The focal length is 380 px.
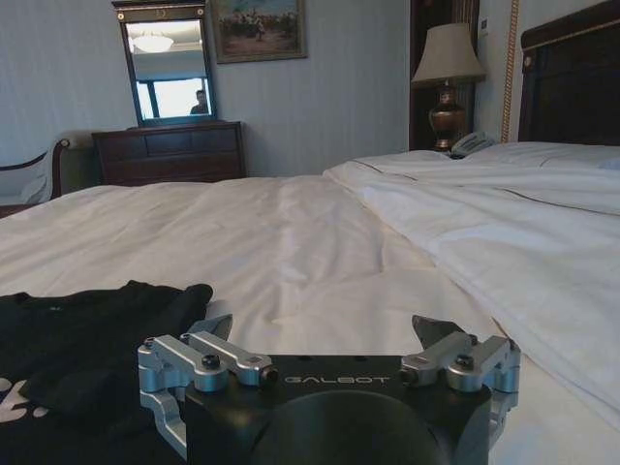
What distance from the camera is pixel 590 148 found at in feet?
4.459

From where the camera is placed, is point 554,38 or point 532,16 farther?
point 532,16

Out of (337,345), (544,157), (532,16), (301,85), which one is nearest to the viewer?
(337,345)

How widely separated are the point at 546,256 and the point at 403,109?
11.390 feet

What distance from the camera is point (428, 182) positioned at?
84.0 centimetres

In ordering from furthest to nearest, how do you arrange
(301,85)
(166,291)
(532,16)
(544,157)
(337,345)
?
(301,85)
(532,16)
(544,157)
(166,291)
(337,345)

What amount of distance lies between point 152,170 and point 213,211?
2305 millimetres

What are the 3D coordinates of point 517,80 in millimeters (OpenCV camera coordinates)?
(1116, -818, 1977)

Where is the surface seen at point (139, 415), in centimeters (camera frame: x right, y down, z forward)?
(-14.5, 15.6, 32.9)

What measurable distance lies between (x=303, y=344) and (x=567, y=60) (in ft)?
6.046

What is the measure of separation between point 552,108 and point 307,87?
220.9 centimetres

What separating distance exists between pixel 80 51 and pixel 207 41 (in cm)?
107.8

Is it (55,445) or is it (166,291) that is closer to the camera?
(55,445)

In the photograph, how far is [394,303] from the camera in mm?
474

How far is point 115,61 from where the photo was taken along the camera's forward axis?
325.2 cm

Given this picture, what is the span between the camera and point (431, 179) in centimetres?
86.6

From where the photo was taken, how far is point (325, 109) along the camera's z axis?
3.529 meters

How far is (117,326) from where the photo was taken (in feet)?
1.544

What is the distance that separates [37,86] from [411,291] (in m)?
3.936

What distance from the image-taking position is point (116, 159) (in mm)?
3018

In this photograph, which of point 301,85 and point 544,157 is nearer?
point 544,157

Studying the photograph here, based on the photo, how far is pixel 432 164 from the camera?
3.278ft

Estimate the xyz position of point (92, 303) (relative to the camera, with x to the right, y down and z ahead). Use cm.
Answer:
(-29.5, 9.4, 52.3)
